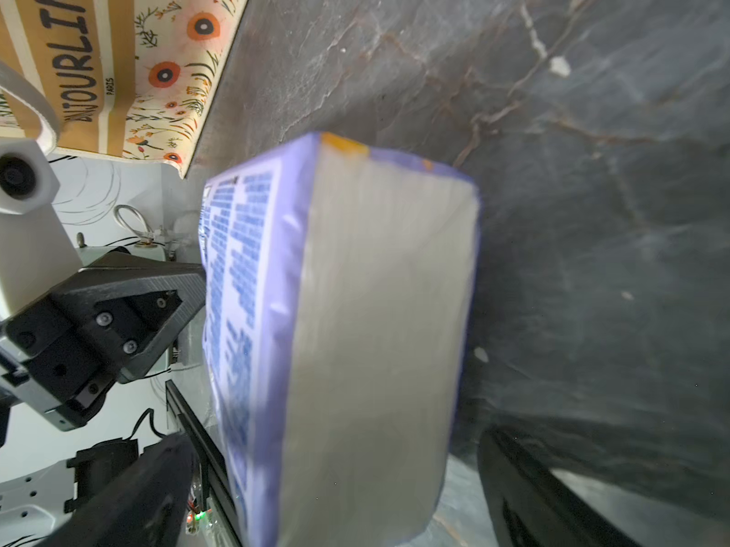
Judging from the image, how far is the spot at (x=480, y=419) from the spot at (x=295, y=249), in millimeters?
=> 82 millimeters.
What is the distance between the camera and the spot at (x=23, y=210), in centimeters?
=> 14.6 centimeters.
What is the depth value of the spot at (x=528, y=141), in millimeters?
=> 90 millimeters.
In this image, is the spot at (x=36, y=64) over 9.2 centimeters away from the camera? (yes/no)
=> Yes.
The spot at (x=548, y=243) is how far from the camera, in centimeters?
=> 8.8 centimeters.
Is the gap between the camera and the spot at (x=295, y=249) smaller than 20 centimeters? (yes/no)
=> Yes.
